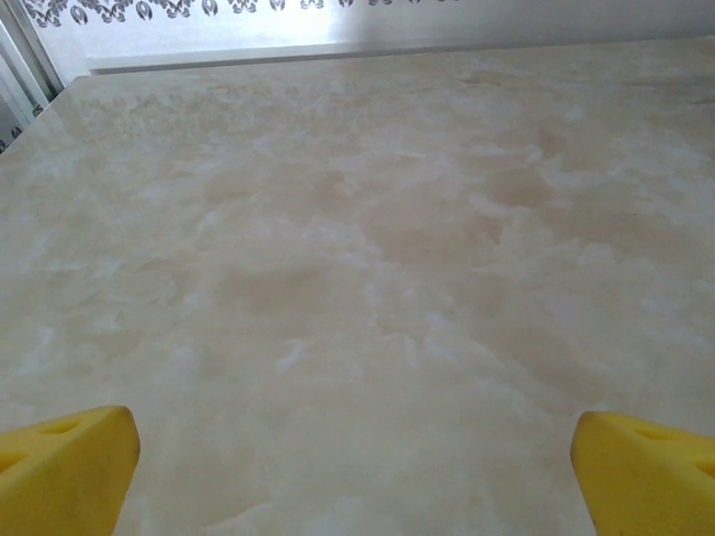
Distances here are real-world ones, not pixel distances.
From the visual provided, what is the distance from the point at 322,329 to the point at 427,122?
18.6 centimetres

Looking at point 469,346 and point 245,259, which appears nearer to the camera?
point 469,346

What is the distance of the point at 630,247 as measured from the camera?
0.707 feet

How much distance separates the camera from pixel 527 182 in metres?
0.255

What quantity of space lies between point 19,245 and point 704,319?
34.5cm

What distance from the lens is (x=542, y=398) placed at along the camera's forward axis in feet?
0.545

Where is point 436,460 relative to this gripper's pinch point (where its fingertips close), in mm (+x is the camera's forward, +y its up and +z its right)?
(59, -32, 29)

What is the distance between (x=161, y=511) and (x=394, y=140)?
244 mm

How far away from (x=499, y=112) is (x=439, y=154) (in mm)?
71

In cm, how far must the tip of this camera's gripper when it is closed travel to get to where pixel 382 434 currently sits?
7.2

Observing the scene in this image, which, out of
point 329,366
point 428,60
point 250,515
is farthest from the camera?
point 428,60

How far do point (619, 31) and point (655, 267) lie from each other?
300 mm

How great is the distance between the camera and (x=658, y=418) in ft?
0.518

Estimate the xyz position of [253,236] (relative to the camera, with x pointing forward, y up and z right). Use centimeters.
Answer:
(23.9, 1.9, -5.3)

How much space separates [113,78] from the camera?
396mm

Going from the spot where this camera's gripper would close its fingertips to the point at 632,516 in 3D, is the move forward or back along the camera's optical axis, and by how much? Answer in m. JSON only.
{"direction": "back", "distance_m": 0.018}

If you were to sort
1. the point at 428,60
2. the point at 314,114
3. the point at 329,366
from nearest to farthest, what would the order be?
the point at 329,366 < the point at 314,114 < the point at 428,60

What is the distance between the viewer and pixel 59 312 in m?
0.210

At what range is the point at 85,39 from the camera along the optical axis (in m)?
0.399

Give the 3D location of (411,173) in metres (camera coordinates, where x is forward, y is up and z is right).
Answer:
(0.269, 0.060, 0.038)

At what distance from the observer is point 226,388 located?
0.583ft

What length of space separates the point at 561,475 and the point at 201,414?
0.132 meters

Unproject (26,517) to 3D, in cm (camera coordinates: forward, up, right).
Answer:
(6.4, -3.6, -4.8)

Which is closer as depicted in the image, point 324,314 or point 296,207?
point 324,314

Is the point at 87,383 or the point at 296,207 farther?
the point at 296,207

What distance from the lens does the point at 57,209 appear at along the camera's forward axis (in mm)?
267

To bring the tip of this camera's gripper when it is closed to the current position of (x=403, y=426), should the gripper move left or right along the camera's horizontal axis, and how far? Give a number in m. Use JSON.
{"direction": "right", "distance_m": 0.019}
